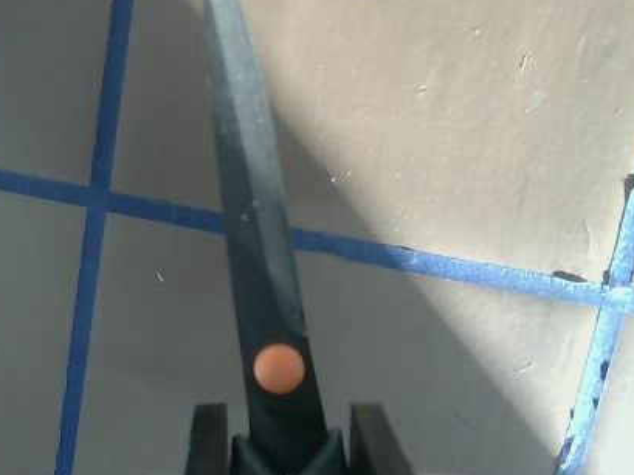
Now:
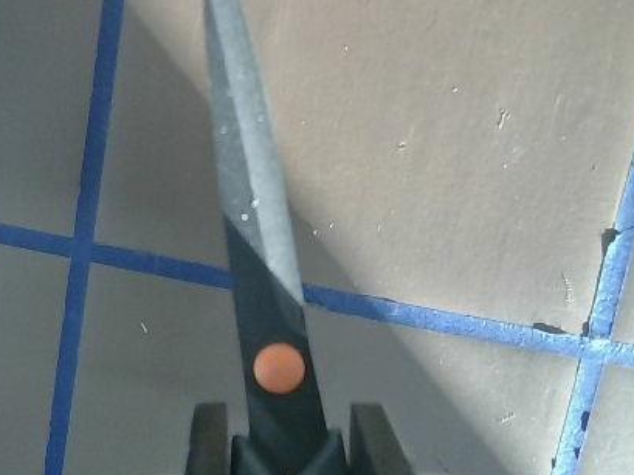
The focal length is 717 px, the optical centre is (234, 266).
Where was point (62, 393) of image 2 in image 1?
[77, 344]
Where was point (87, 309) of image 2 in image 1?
[102, 259]
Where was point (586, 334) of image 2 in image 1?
[607, 282]
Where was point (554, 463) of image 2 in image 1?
[572, 414]
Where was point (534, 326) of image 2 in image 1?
[553, 274]
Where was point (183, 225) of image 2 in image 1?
[199, 173]
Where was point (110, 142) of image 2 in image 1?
[125, 88]
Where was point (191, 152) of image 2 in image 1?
[207, 99]
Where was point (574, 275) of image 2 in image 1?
[596, 222]
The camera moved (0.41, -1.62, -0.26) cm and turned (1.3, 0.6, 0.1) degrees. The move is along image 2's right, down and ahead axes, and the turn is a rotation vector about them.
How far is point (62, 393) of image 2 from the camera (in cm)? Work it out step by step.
Match in image 1: (77, 344)
Lens distortion: small
With the camera's turn undone = (77, 344) rotated by (-1.3, -0.6, -0.1) degrees = (69, 361)
Parallax in y = 361 − 393 = -32 px
Pixels from centre = 361 − 266 = 95 px
Depth = (focal length × move down − pixels from centre × move ahead) / parallax = (717 × (-1.62) − 95 × (-0.26)) / (-32) = (-1161.54 − (-24.7)) / (-32) = -1136.84 / (-32) = 35.5 cm
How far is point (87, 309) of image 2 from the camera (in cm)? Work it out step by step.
Match in image 1: (102, 259)
Lens distortion: small
With the camera's turn undone = (102, 259) rotated by (-1.3, -0.6, -0.1) degrees = (94, 276)
Parallax in y = 276 − 309 = -33 px
Pixels from centre = 276 − 266 = 10 px
Depth = (focal length × move down − pixels from centre × move ahead) / parallax = (717 × (-1.62) − 10 × (-0.26)) / (-33) = (-1161.54 − (-2.6)) / (-33) = -1158.94 / (-33) = 35.1 cm
